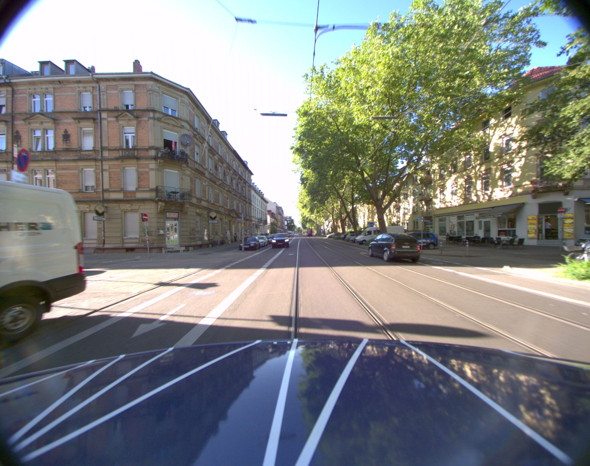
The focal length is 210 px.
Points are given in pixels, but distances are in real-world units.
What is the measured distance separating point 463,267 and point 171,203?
21.5 meters

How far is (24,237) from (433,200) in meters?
39.8

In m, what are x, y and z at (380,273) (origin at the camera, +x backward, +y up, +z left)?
(-8.28, -1.52, -3.39)

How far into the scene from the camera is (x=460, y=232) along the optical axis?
1082 inches

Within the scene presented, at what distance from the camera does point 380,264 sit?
412 inches

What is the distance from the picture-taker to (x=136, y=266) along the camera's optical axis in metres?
11.6

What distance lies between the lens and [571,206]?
1760 cm

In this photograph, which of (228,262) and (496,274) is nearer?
(496,274)

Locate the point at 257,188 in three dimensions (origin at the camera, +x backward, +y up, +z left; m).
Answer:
(-55.32, 12.41, 10.29)

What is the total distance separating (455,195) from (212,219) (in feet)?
106

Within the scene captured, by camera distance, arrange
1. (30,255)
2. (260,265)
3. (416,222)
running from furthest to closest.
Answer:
1. (416,222)
2. (260,265)
3. (30,255)

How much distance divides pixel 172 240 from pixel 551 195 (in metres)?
34.3

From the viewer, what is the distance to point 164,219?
18.4 meters

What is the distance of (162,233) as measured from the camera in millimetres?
18296

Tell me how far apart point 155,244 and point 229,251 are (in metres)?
6.11

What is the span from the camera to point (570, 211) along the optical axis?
1762 cm

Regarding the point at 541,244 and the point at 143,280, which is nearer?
the point at 143,280

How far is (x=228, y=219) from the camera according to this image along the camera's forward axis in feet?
103

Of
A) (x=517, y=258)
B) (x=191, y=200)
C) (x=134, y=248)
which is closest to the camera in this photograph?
(x=517, y=258)

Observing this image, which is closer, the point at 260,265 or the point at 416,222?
the point at 260,265

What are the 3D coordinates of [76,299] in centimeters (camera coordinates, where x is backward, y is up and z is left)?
(-408, -126, 433)

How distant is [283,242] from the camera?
23533 millimetres

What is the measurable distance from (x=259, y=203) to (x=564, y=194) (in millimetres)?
51360
